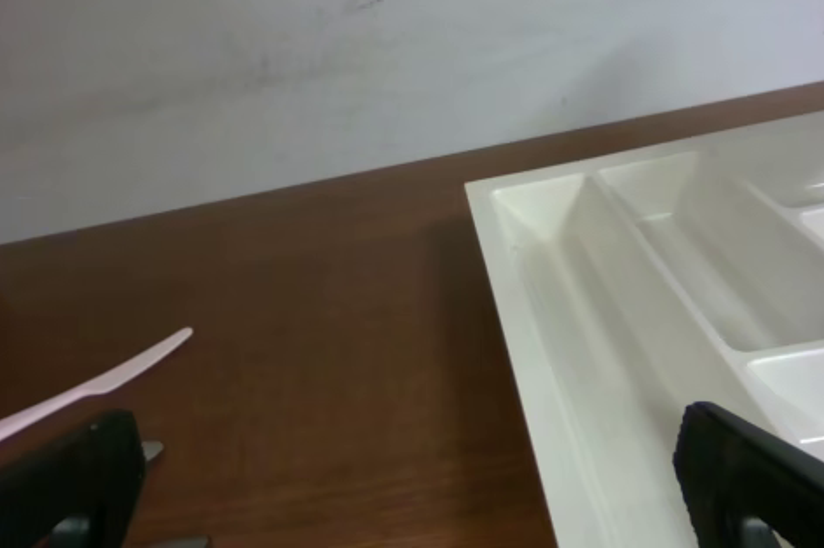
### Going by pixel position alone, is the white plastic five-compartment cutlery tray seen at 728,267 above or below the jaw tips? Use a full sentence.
In the picture, the white plastic five-compartment cutlery tray seen at 728,267 is above the jaw tips.

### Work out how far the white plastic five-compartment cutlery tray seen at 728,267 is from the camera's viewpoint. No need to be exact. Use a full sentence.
The camera is 0.36 m from the white plastic five-compartment cutlery tray seen at 728,267.

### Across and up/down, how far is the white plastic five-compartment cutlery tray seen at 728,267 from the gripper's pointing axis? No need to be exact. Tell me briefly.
You'd move 0.20 m to the right and 0.11 m down.

